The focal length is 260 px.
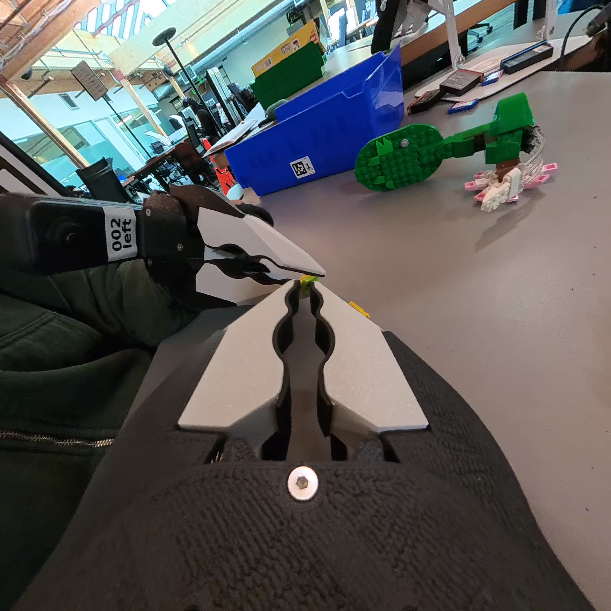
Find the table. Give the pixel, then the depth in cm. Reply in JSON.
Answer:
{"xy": [463, 297], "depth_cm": 17.8}

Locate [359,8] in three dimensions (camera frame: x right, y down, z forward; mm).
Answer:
(938, -5201, 4483)

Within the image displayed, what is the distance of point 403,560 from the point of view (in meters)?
0.04

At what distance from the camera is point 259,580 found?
39mm

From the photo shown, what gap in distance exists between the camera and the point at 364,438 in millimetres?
65

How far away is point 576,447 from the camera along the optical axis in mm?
108

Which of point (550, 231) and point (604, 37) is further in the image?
point (604, 37)

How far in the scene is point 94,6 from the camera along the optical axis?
13.688ft

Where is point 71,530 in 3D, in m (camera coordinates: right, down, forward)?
(-0.043, 0.041, 0.047)

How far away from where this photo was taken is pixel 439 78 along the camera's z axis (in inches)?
20.48

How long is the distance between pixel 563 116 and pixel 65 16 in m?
7.36

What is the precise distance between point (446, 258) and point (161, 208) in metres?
0.23

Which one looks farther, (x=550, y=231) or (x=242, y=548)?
(x=550, y=231)

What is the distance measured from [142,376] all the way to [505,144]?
0.43 meters

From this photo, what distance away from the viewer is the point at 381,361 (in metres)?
0.08

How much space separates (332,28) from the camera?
433.8 cm

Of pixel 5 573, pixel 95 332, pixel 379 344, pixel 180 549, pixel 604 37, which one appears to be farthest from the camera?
pixel 604 37

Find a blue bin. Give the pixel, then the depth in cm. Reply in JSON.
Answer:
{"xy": [317, 132], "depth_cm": 38.7}

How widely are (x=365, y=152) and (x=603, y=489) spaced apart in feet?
1.03
